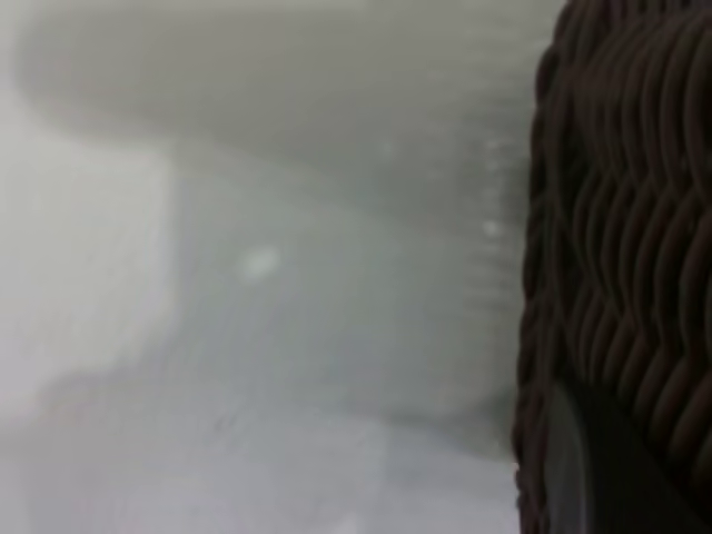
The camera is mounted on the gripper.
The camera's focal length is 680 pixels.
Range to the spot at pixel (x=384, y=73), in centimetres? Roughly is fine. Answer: roughly 17 centimetres
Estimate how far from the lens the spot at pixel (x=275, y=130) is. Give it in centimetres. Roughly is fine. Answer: roughly 17 centimetres
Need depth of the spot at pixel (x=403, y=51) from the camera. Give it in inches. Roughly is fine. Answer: roughly 7 inches
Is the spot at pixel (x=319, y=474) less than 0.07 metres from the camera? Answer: no
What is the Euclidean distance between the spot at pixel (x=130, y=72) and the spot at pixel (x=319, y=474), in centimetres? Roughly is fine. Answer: roughly 11 centimetres
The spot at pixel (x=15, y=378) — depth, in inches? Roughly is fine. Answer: roughly 6 inches
